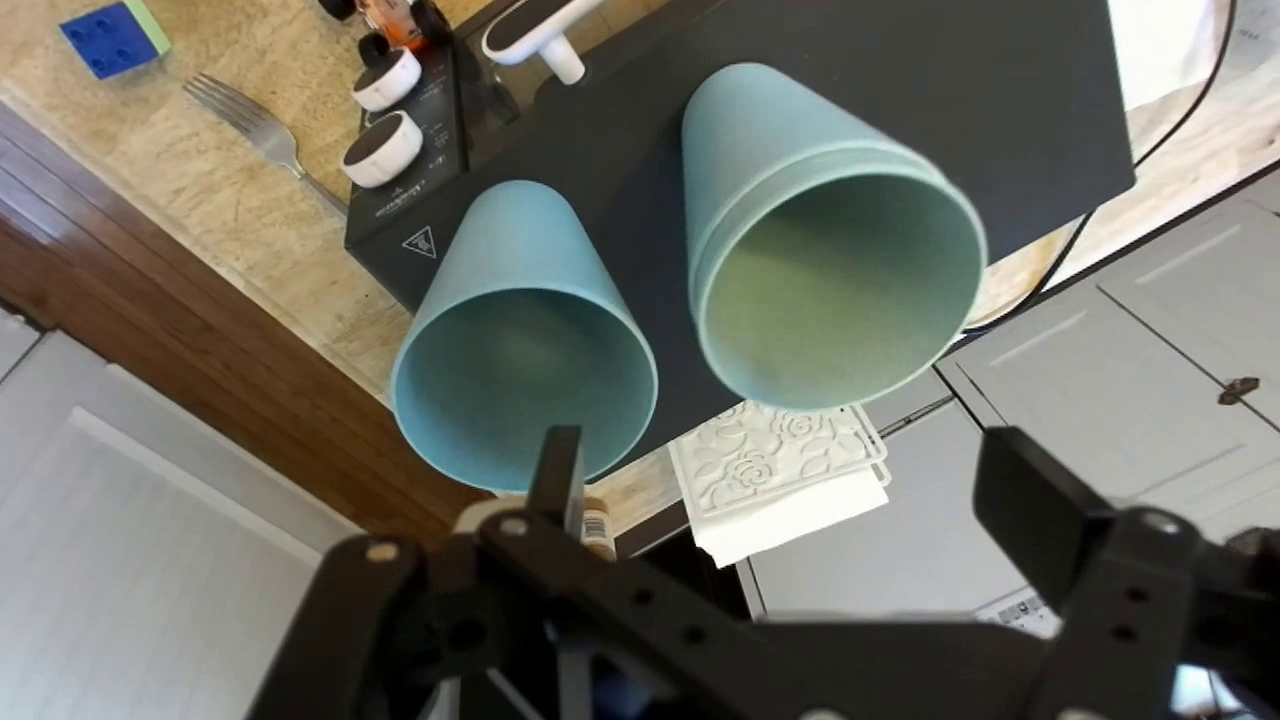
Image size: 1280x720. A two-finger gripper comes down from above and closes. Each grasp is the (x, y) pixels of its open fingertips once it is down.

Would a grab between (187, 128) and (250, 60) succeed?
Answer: Yes

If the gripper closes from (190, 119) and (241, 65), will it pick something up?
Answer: Yes

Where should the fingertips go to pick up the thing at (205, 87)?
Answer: [[160, 101], [263, 67]]

